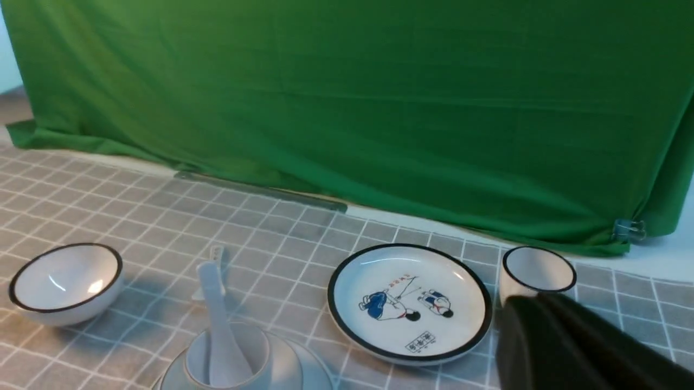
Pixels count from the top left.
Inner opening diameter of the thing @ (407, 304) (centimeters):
17.5
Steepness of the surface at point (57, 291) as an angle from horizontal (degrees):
28
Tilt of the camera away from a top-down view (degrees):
56
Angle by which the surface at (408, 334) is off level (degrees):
2
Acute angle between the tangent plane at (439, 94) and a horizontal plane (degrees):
88
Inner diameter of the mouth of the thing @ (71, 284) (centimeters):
10.2
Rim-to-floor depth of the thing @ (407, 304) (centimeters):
1.8
